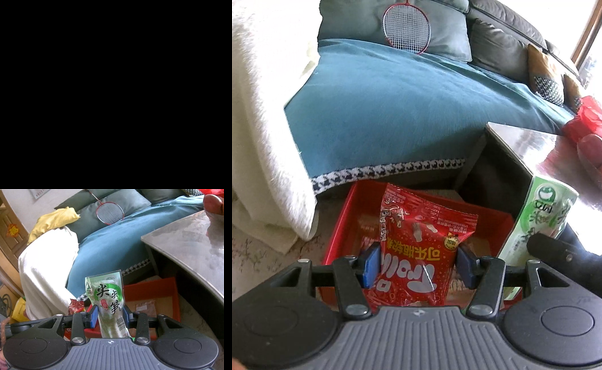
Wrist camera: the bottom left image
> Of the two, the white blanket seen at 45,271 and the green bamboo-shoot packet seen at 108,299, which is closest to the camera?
the green bamboo-shoot packet
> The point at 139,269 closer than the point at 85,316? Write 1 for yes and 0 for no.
0
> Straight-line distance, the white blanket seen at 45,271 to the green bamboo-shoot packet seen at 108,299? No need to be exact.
32 cm
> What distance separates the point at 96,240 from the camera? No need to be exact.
59 cm
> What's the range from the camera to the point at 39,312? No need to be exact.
44 cm
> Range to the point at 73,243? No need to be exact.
65 cm
